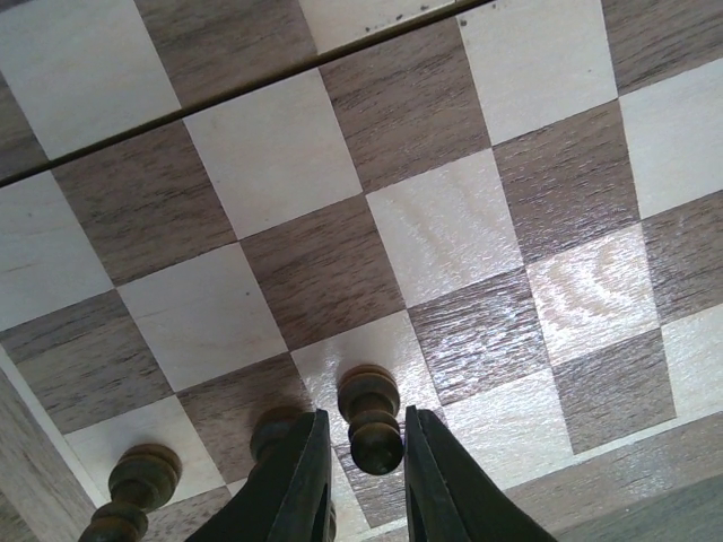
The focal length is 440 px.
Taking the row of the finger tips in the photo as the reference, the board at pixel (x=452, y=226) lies above it.
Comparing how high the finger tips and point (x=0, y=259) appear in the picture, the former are lower.
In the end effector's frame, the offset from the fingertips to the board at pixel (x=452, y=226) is 2.0 cm right, 3.8 cm up and 2.7 cm forward.
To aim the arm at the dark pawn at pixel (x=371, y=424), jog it 0.0 cm right and 0.4 cm up.
